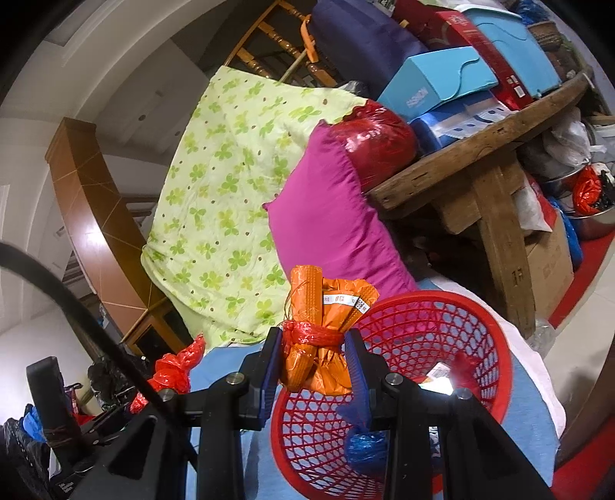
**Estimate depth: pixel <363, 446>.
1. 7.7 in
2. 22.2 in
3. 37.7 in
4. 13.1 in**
1. 7.7 in

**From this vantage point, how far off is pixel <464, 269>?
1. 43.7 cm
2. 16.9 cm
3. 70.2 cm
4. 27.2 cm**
3. 70.2 cm

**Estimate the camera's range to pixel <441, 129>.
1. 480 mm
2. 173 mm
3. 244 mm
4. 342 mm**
4. 342 mm

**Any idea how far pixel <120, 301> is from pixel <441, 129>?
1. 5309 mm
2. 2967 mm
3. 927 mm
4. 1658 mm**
4. 1658 mm

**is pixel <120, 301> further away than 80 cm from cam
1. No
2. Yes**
2. Yes

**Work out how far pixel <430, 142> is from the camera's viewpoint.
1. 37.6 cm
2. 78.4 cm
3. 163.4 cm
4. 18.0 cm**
1. 37.6 cm

